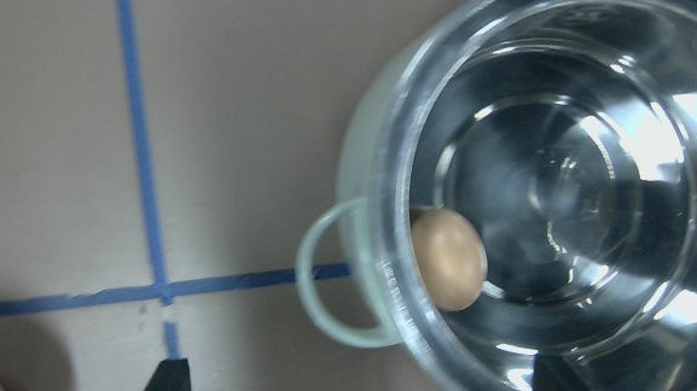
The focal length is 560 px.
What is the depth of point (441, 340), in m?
0.259
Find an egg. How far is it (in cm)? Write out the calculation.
Location: (448, 246)
Edge pixels: (435, 209), (467, 306)
Size in the image = sqrt((467 - 435)^2 + (306 - 209)^2) = 102 px
Physical size ≈ 5.7 cm
Depth = focal length * physical size / size in the image = 560 * 5.7 / 102 = 31.3 cm
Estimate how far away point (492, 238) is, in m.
0.358
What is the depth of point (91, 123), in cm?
37.9
